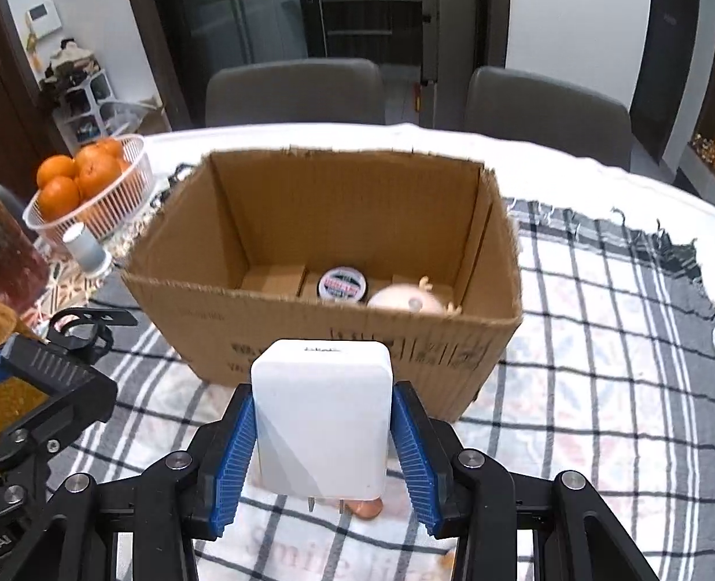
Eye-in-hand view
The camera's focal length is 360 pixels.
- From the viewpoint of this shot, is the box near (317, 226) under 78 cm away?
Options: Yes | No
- Yes
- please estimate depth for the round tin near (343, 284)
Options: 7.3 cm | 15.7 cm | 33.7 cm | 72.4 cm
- 33.7 cm
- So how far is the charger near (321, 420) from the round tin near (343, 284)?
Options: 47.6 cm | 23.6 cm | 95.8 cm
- 23.6 cm
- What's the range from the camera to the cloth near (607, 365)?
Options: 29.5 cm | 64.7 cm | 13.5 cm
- 29.5 cm
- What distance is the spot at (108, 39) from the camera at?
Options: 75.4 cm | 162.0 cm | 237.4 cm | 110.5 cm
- 110.5 cm
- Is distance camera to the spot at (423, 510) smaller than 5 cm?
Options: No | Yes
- No
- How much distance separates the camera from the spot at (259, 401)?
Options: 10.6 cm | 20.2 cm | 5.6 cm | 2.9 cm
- 10.6 cm
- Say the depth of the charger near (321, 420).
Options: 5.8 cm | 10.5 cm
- 10.5 cm
